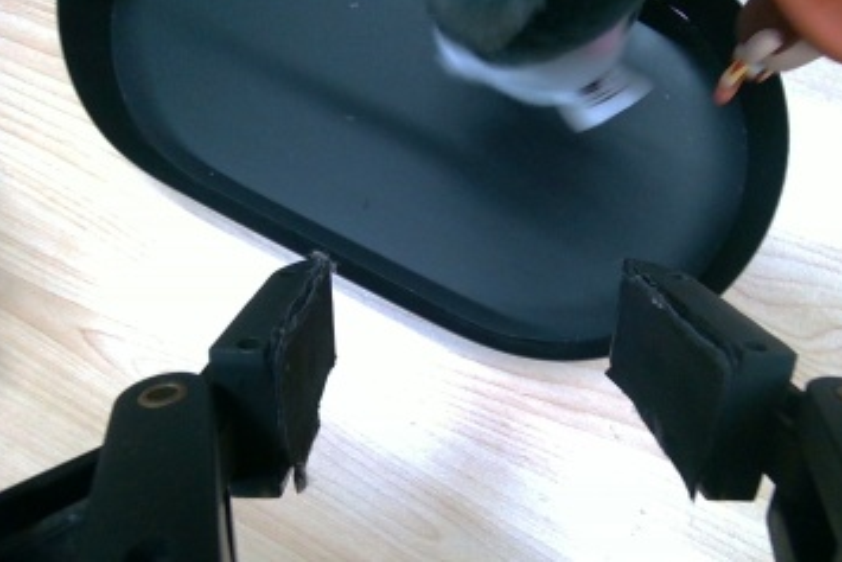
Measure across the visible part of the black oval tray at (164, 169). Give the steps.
True span ≈ 25.4 cm
Edges: (155, 176), (783, 176)
Span in the image = 783 - 155 = 628 px
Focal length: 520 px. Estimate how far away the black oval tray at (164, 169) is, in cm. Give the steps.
Distance = focal length × true span / span in the image = 520 × 25.4 / 628 = 21.0 cm
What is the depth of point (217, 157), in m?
0.236
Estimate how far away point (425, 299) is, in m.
0.225
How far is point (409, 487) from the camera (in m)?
0.234
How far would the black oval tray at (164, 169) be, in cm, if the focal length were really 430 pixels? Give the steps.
Distance = focal length × true span / span in the image = 430 × 25.4 / 628 = 17.4 cm
